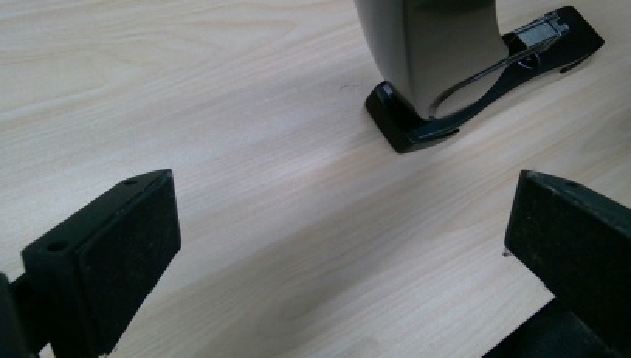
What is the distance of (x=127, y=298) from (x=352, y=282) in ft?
0.41

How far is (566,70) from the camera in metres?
0.28

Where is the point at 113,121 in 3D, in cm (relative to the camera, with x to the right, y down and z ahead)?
(-11.0, -3.1, 18.3)

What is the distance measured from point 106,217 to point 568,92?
0.33 m

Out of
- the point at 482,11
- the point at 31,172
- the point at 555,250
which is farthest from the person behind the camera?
the point at 31,172

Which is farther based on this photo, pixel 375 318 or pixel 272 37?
pixel 272 37

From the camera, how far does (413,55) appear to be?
0.12 m

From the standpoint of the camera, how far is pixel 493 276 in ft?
0.65

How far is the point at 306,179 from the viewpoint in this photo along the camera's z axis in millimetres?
195

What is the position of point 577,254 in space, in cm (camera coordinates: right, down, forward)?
(5.7, 1.7, 7.2)

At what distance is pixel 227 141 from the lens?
19.3 cm

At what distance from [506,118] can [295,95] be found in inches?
6.17

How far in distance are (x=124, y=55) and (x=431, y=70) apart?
17.6 cm

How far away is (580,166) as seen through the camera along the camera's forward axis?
24.4 centimetres

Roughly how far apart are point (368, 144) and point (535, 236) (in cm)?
13.5

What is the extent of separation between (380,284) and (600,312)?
4.73 inches

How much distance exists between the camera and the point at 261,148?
0.642ft

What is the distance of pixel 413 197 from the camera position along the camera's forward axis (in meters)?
0.20

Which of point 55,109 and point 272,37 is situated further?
point 272,37

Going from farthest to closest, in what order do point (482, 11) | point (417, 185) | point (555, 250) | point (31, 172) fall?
point (417, 185) → point (31, 172) → point (482, 11) → point (555, 250)

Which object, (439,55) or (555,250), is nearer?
(555,250)

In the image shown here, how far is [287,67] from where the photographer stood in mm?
220

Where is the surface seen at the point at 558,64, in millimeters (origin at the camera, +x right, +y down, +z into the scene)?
(189, -89, 258)
